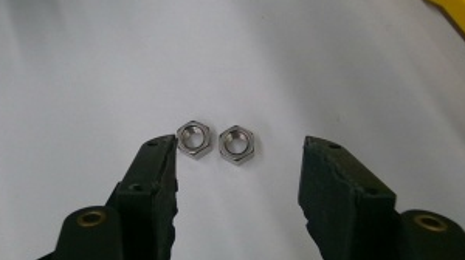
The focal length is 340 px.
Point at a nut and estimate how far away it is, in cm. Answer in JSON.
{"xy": [236, 138], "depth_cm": 21.5}
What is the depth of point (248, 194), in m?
0.204
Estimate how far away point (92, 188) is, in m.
0.219
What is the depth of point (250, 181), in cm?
20.7
